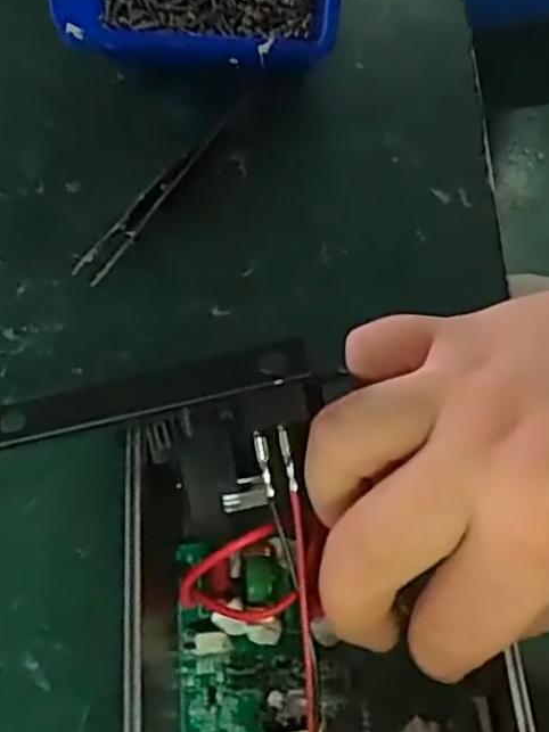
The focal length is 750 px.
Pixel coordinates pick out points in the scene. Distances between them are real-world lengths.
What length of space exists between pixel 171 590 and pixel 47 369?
0.331 feet

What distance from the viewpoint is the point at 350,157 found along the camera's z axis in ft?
1.119

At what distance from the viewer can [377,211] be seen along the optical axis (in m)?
0.326

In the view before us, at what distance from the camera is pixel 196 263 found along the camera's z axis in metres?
0.319

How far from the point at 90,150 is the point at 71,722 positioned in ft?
0.759

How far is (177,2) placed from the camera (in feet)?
1.159

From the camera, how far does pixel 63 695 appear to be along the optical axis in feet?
0.827

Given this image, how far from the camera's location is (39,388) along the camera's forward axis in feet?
0.976

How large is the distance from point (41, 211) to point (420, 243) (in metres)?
0.162

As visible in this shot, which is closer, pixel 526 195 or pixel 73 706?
pixel 73 706

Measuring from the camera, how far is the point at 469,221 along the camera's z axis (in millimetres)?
322

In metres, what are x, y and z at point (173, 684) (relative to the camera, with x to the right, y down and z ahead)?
(-0.030, 0.098, 0.242)

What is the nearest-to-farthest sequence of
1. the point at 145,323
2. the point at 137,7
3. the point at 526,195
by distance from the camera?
the point at 145,323 → the point at 137,7 → the point at 526,195

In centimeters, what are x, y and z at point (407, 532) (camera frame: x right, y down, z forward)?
(3.2, 3.9, 17.6)

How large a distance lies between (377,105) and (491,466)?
0.791 feet

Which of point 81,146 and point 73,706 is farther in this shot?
point 81,146

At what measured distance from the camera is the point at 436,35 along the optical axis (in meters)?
0.381

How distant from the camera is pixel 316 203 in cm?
32.6

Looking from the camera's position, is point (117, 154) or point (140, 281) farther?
point (117, 154)

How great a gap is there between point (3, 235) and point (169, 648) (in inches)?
7.24

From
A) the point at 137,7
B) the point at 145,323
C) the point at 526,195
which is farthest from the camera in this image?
the point at 526,195

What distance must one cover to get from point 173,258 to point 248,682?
0.167m

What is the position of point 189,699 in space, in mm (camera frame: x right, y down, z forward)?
(-25, 102, 240)
